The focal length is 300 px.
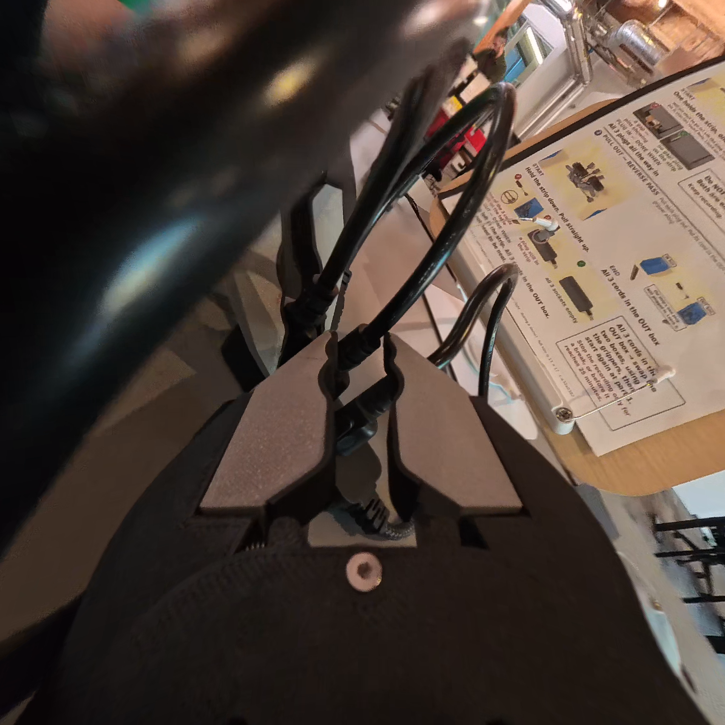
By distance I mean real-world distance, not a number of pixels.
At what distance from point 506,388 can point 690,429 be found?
192 mm

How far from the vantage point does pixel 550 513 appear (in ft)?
0.205

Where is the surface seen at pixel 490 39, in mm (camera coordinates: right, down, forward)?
(1876, -4741, 4464)

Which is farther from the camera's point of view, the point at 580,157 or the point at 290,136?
the point at 580,157

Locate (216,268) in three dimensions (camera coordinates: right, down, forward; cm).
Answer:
(-1.8, -1.1, 3.7)

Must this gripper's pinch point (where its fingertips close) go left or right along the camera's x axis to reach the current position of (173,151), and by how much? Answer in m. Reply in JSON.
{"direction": "left", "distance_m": 0.018}

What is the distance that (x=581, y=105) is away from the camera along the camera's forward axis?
4752 mm

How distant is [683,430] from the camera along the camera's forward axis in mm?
235

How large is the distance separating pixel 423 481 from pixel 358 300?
0.254 meters

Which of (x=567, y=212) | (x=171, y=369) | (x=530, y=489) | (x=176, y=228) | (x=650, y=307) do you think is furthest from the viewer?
(x=567, y=212)

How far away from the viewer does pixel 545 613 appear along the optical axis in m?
0.045

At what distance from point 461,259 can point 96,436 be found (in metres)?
0.299

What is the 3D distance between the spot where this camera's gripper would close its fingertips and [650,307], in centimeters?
26.9

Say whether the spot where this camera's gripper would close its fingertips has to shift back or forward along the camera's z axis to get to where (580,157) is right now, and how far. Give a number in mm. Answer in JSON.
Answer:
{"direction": "forward", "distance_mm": 148}

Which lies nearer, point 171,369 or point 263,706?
point 263,706

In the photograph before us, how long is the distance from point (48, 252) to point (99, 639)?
0.181 feet

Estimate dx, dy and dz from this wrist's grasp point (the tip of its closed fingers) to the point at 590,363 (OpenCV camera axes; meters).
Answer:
(0.195, 0.015, 0.107)

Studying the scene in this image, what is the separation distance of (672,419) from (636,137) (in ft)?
0.873

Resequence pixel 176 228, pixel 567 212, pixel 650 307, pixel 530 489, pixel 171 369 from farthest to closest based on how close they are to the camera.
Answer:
pixel 567 212 > pixel 650 307 > pixel 171 369 > pixel 530 489 > pixel 176 228

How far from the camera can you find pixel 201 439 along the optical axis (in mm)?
78

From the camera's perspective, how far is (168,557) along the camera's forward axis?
0.180 ft

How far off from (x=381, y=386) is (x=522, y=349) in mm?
170

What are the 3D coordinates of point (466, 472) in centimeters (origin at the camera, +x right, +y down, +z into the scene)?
(2.4, 2.6, 7.1)

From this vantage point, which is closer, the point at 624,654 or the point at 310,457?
the point at 624,654

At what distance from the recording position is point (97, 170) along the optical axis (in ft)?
0.093

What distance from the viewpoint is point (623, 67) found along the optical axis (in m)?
4.322

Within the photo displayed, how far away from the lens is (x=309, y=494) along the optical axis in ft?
0.228
